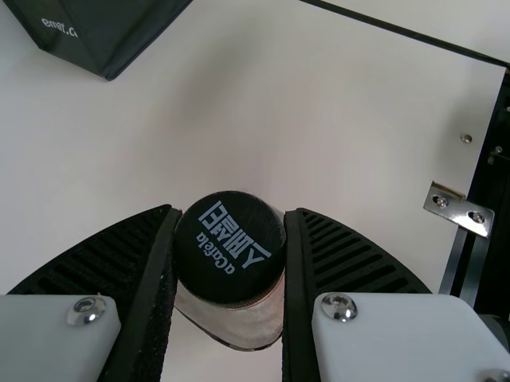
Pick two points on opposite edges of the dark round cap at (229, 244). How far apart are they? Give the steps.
Physical size ≈ 3.9 cm
Endpoints: (229, 191), (229, 305)
Size in the image = 305 - 191 = 114 px
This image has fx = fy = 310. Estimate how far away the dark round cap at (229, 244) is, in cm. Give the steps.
Depth = focal length * physical size / size in the image = 310 * 3.9 / 114 = 10.6 cm
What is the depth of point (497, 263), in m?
0.313
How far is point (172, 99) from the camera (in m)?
0.407
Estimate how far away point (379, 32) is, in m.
0.460
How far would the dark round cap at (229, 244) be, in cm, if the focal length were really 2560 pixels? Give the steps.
Depth = focal length * physical size / size in the image = 2560 * 3.9 / 114 = 87.6 cm
